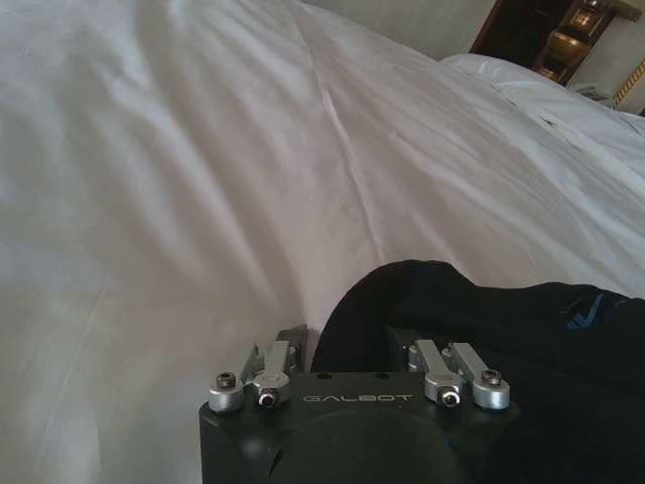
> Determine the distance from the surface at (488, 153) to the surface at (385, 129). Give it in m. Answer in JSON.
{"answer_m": 0.175}
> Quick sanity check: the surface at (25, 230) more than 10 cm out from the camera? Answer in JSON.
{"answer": true}
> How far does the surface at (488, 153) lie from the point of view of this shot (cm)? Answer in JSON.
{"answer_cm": 56.1}
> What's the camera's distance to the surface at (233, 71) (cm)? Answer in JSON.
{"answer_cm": 45.9}
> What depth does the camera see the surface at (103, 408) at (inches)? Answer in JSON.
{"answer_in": 5.3}
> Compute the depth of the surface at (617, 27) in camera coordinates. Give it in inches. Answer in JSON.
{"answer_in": 81.2}
